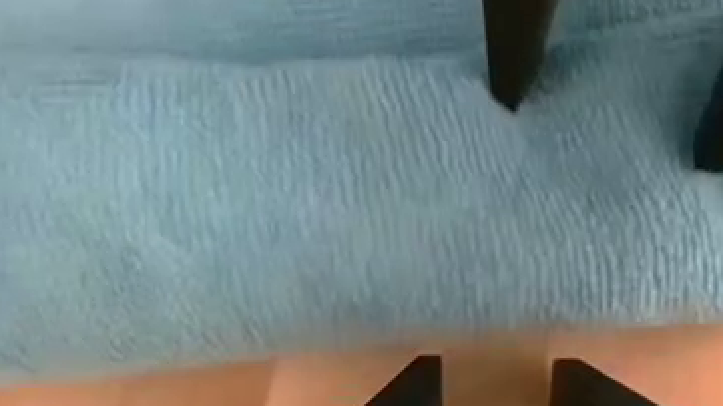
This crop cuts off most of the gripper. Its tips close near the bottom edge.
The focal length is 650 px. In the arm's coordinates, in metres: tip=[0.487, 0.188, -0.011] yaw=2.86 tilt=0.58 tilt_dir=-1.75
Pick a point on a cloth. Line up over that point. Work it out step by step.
Cloth: pixel (180, 164)
Spot straight below the gripper: (518, 389)
Error right in the image ~ -0.051 m
Error up in the image ~ 0.033 m
Image right, in the arm's axes = (cos(yaw), sin(yaw)) = (cos(2.86), sin(2.86)) = (-0.961, 0.278)
Image up, in the arm's axes = (-sin(yaw), cos(yaw)) = (-0.278, -0.961)
Move = error right * image right + error up * image up = -0.051 * (-0.961, 0.278) + 0.033 * (-0.278, -0.961) = (0.040, -0.046) m
Goal = tip + move = (0.487, 0.188) + (0.040, -0.046) = (0.527, 0.142) m
Distance to move = sqrt(0.040**2 + (-0.046)**2) = 0.061 m
Lined up before moving (within 0.02 m)? 0.061 >= 0.02, so no
